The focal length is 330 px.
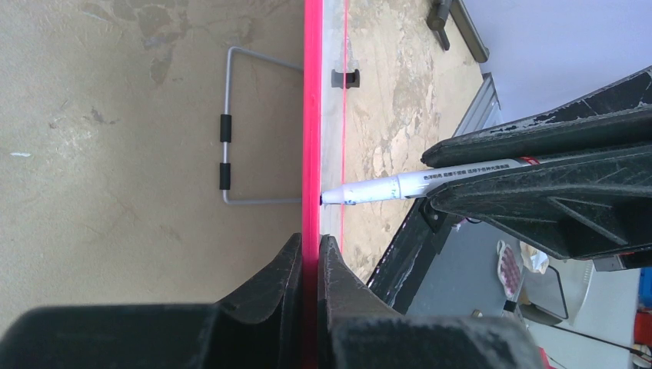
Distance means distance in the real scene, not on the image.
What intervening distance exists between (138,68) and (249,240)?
18.5 centimetres

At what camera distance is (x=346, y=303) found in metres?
0.076

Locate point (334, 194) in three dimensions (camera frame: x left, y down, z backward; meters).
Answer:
(-0.001, 0.003, -0.125)

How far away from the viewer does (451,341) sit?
32 mm

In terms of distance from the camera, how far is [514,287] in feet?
2.851

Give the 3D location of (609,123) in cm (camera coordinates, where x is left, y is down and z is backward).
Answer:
(-8.9, -2.0, -10.4)

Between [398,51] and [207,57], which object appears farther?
[398,51]

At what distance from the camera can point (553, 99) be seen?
27.61 inches

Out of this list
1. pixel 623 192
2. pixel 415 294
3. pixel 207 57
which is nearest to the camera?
pixel 623 192

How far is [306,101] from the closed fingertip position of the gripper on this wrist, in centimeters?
6.5

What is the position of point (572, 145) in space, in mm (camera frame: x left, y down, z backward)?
(-83, -14, -113)

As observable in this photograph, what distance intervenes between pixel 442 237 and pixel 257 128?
0.423m

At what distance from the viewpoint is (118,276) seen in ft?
0.865

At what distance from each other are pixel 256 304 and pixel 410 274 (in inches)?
20.10

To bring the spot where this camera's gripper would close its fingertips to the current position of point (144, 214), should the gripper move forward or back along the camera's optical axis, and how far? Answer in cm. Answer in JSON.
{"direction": "forward", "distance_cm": 12.7}

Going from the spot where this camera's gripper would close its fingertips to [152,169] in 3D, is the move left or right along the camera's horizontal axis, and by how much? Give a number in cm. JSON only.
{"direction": "left", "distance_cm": 14.3}

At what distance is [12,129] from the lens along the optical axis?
218mm

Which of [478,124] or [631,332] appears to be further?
[631,332]

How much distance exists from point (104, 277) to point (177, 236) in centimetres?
6.1

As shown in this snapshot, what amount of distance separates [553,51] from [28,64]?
0.780 m

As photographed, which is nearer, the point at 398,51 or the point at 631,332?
the point at 398,51

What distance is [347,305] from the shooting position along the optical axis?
7.5 centimetres

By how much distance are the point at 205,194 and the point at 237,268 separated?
0.084 meters

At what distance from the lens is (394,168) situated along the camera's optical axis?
51.7cm

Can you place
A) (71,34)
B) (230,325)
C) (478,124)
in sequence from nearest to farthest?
1. (230,325)
2. (71,34)
3. (478,124)

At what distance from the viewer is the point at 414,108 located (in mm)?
545

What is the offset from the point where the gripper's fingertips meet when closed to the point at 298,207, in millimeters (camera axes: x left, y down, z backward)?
(30, 0, -239)
